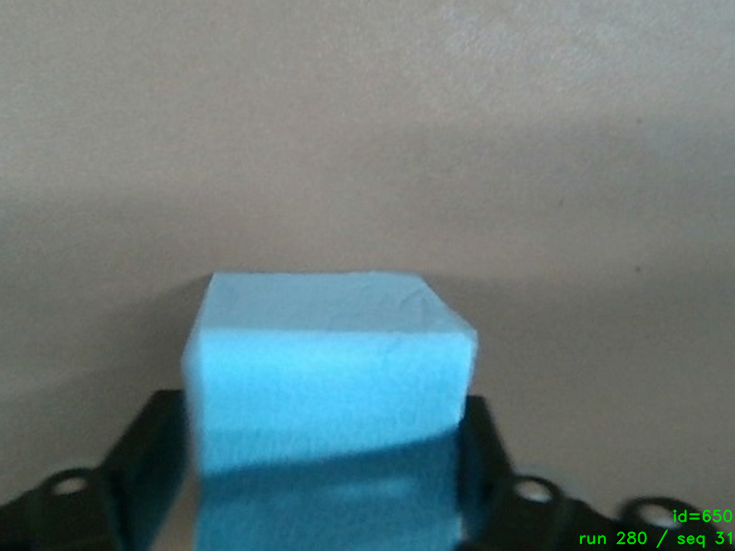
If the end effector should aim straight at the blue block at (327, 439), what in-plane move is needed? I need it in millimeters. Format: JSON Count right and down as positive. {"right_mm": 3, "down_mm": -13}
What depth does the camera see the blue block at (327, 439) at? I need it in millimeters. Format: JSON {"estimate_mm": 139}
